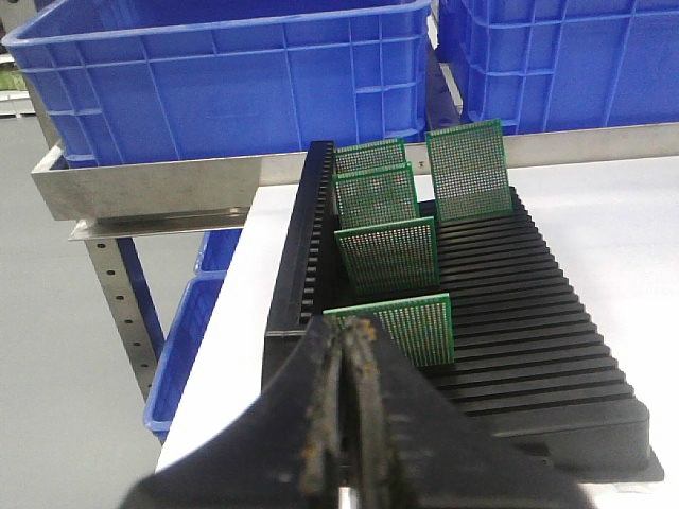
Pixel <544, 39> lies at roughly 0.511 metres from the camera.
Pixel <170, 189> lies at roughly 0.606 metres from the camera.
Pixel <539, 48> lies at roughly 0.517 metres from the camera.
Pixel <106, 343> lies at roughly 1.509 metres from the camera.
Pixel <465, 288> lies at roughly 0.352 metres from the camera.
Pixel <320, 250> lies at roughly 0.302 metres from the camera.
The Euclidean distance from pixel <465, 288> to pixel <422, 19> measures 0.283 metres.
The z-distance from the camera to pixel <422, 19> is 0.500 metres.
